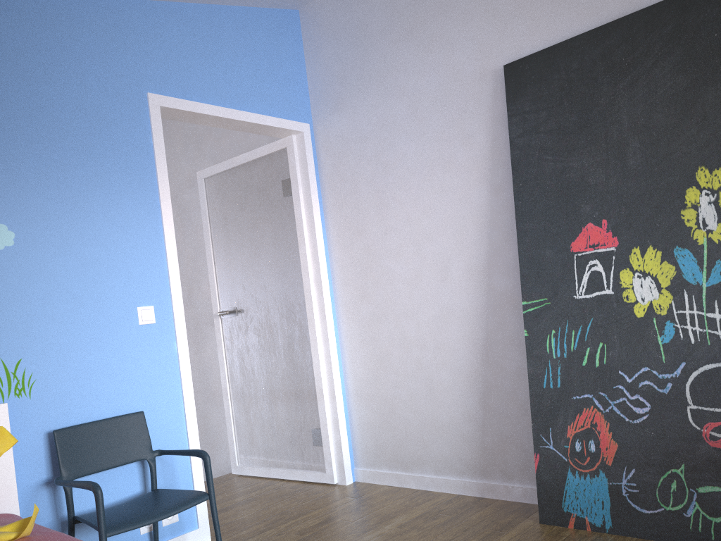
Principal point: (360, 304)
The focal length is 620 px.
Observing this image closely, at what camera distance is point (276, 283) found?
3850 mm

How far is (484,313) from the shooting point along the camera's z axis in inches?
119

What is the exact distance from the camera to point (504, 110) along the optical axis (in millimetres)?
2869

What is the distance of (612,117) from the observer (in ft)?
8.13

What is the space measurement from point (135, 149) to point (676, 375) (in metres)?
2.47

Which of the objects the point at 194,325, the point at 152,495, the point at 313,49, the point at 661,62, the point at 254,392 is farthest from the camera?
the point at 194,325

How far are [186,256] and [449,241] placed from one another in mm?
2398

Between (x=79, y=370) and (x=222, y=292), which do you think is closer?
(x=79, y=370)

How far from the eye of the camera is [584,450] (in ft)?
8.27

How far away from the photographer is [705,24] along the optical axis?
2257 mm

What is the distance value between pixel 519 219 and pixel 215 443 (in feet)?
9.72

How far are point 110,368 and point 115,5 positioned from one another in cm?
166

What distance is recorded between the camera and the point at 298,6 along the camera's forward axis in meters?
3.67

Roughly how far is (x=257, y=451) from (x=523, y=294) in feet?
7.13

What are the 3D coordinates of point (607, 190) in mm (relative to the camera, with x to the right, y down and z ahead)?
(983, -455, 2483)

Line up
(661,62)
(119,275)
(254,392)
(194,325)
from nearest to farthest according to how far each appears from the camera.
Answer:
(661,62) < (119,275) < (254,392) < (194,325)

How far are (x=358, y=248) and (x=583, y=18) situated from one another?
159 centimetres

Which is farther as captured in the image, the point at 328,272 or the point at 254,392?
the point at 254,392

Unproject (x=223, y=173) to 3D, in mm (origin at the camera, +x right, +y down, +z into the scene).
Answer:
(-899, -861, 4092)

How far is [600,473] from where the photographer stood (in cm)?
247

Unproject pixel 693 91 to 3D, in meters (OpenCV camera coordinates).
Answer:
(1.22, -0.78, 2.28)

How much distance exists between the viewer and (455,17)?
9.87 ft

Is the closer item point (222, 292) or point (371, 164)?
point (371, 164)
